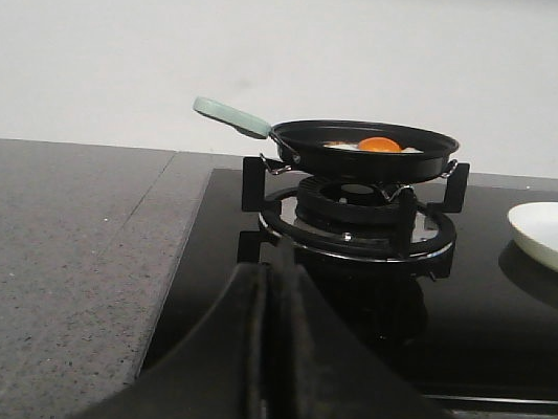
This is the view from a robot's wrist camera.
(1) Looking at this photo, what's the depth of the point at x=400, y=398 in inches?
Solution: 2.7 inches
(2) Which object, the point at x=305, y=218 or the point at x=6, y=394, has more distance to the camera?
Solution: The point at x=305, y=218
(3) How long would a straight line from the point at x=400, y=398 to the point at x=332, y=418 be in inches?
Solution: 0.4 inches
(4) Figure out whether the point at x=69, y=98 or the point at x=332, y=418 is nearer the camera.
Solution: The point at x=332, y=418
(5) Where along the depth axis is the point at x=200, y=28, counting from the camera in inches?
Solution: 26.8 inches
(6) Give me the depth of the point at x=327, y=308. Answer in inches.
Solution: 3.9 inches
